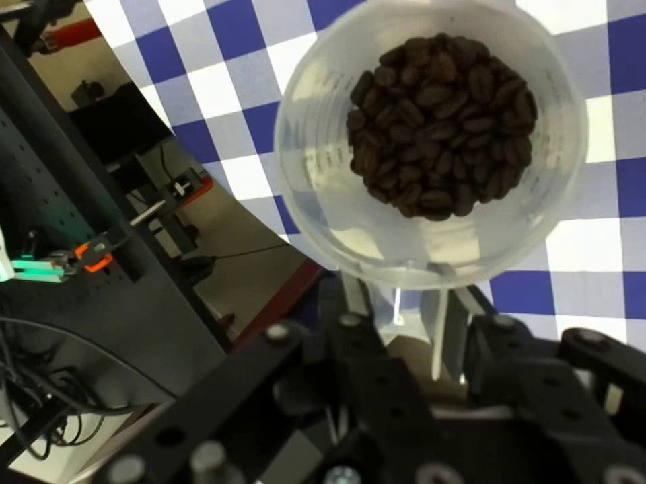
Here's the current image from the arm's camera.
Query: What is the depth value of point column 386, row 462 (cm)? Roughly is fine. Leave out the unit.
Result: 8
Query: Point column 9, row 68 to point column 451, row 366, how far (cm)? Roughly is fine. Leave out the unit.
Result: 45
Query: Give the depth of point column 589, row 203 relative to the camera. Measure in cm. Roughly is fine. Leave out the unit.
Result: 33
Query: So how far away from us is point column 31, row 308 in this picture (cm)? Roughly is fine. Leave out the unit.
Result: 60
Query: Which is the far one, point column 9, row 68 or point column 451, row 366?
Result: point column 9, row 68
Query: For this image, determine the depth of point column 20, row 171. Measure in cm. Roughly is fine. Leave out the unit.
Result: 46
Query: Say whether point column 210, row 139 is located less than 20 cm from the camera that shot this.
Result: nope
